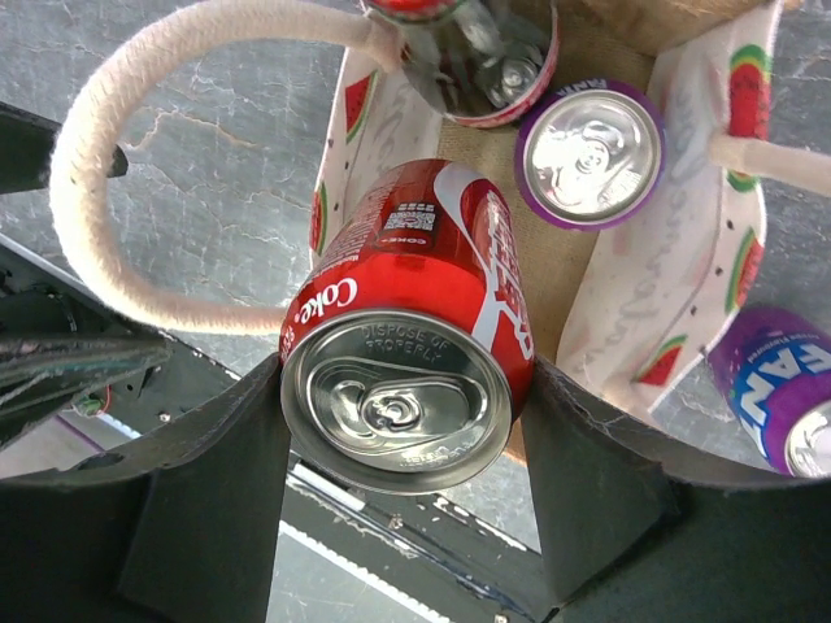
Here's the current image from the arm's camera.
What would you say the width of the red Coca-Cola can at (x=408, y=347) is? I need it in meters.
Something like 0.059 m.
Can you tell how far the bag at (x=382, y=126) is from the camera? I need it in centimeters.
Approximately 24.9 cm.
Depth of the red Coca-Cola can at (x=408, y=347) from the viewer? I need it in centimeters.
Close to 10.7 cm.
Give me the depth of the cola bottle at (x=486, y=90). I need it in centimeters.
Depth: 18.2 cm.
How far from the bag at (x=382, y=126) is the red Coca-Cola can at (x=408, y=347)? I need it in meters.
That's roughly 0.174 m.
